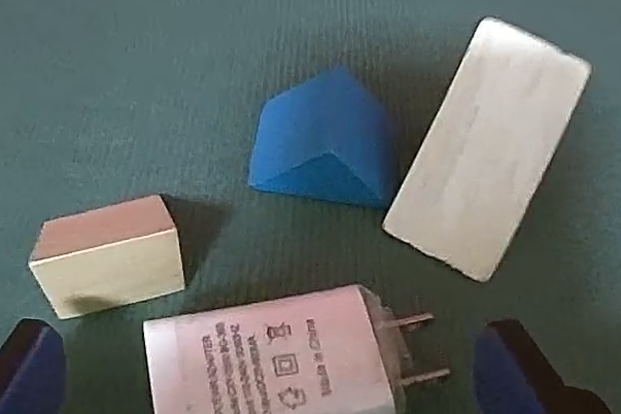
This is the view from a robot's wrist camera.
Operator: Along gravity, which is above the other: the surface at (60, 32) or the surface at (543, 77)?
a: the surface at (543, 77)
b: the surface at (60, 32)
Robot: a
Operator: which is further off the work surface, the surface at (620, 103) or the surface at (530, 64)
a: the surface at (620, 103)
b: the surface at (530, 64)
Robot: b
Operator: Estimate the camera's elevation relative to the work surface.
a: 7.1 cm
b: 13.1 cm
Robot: b
